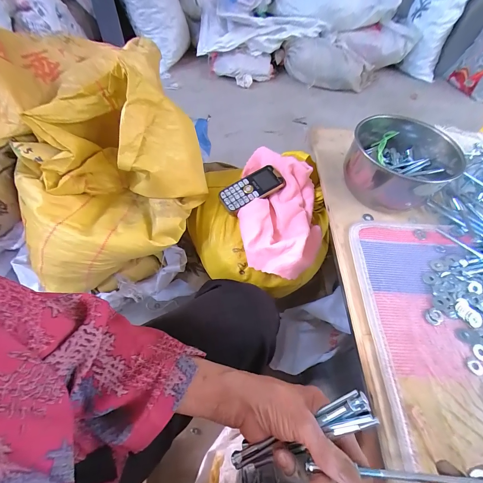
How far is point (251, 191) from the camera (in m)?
0.491
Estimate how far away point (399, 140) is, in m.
0.386
